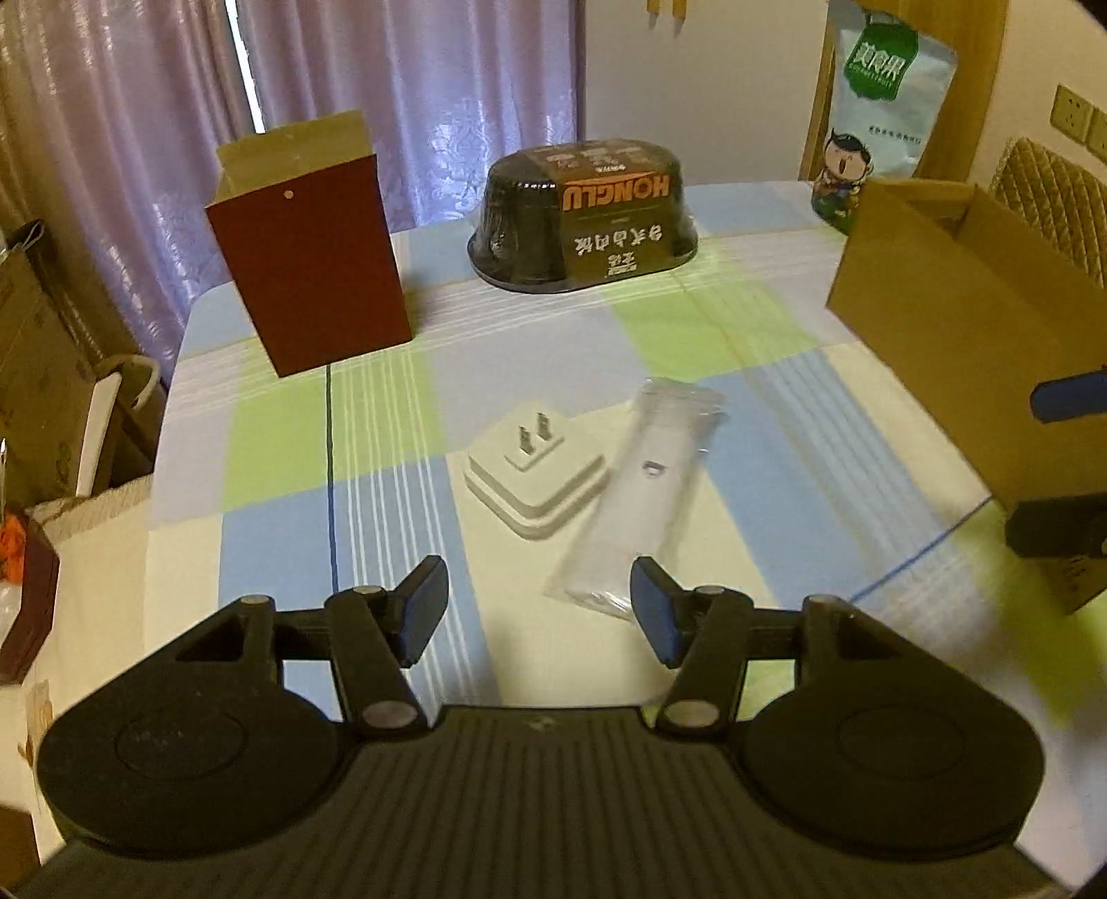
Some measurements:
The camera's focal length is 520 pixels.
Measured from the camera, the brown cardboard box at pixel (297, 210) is 25.2 cm away.
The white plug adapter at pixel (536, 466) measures 6.3 cm across.
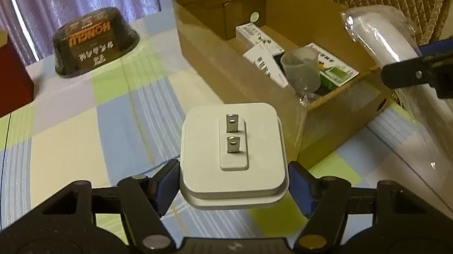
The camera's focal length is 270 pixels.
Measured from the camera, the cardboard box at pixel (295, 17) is 49.1 cm away.
